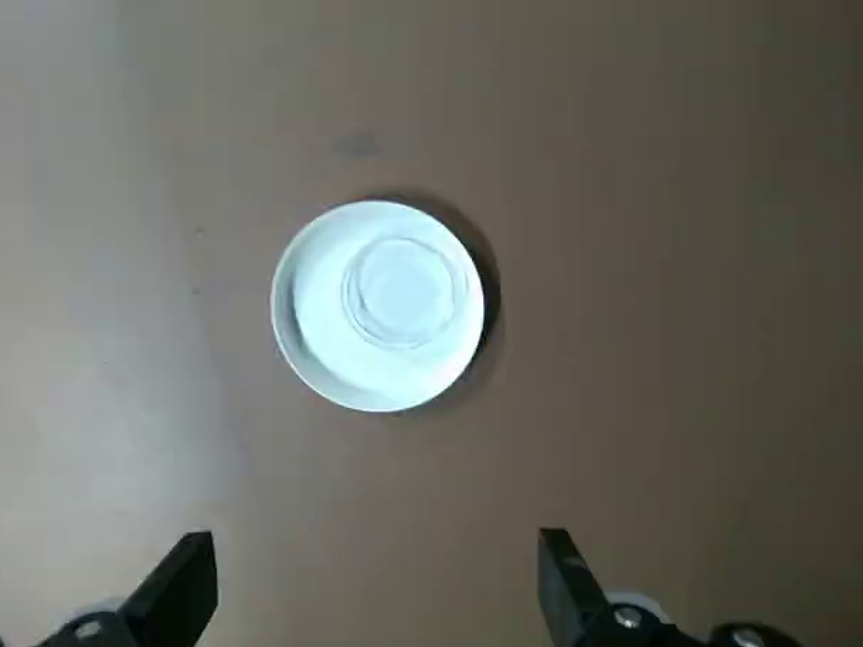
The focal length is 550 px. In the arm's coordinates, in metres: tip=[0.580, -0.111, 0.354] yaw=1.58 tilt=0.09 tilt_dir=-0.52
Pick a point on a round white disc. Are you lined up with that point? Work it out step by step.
Round white disc: at (377, 305)
Where the gripper would land: (420, 328)
Gap right in the picture ≈ -0.038 m
Gap up in the picture ≈ 0.021 m
Picture right, in the arm's axes = (cos(yaw), sin(yaw)) = (cos(1.58), sin(1.58)) = (-0.009, 1.000)
Picture up, in the arm's axes = (-sin(yaw), cos(yaw)) = (-1.000, -0.009)
Move = gap right * picture right + gap up * picture up = -0.038 * (-0.009, 1.000) + 0.021 * (-1.000, -0.009) = (-0.021, -0.038) m
Goal = tip + move = (0.580, -0.111) + (-0.021, -0.038) = (0.559, -0.149) m
Length of the move = sqrt((-0.021)^2 + (-0.038)^2) = 0.043 m
Lined up (within 0.02 m)? 0.043 >= 0.02, so no
